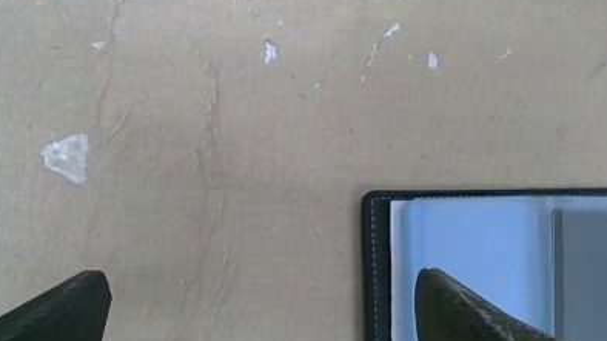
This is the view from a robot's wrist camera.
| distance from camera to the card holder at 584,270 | 26.1 centimetres |
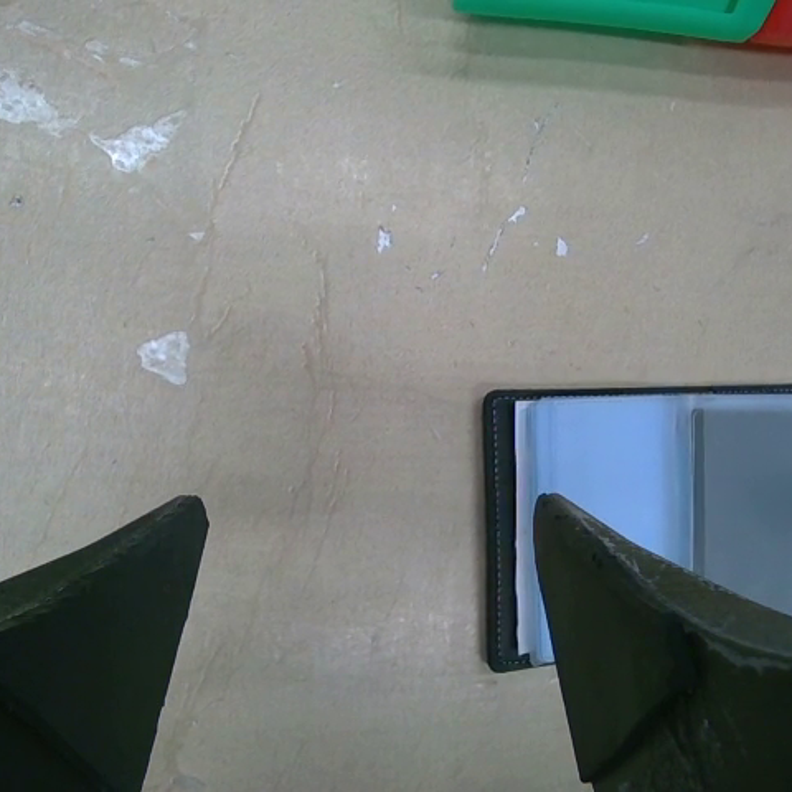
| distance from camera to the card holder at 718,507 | 25.5 centimetres |
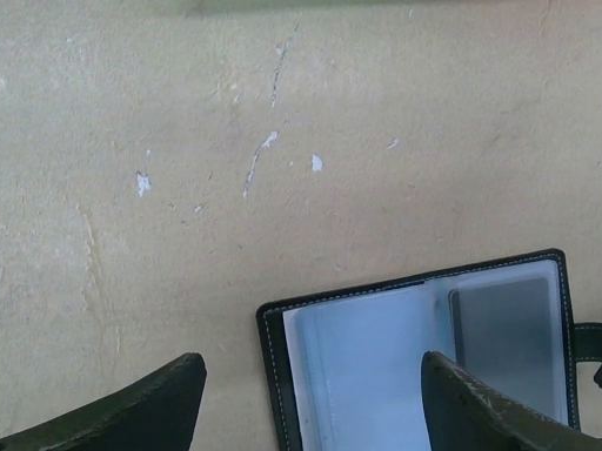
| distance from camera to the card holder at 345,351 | 19.6 centimetres |
